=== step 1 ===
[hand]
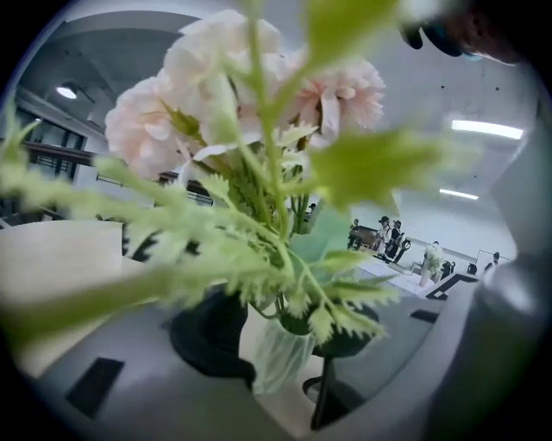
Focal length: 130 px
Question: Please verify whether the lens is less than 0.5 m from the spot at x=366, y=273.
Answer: No.

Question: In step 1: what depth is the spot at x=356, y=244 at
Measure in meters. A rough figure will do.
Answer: Roughly 2.1 m.

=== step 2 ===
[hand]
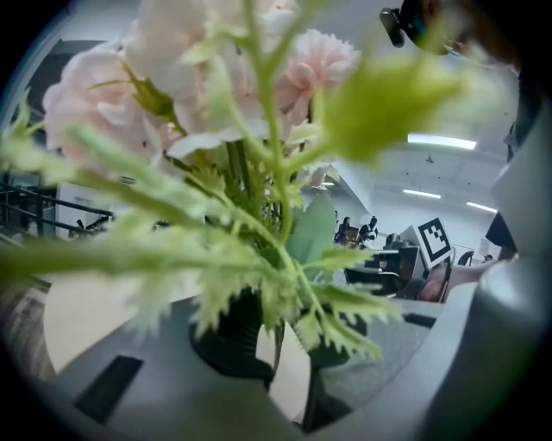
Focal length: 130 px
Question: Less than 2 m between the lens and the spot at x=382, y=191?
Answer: No.

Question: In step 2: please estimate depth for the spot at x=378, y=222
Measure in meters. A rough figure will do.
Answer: Roughly 4.1 m.

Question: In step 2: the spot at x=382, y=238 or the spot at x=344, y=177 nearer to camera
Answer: The spot at x=344, y=177.

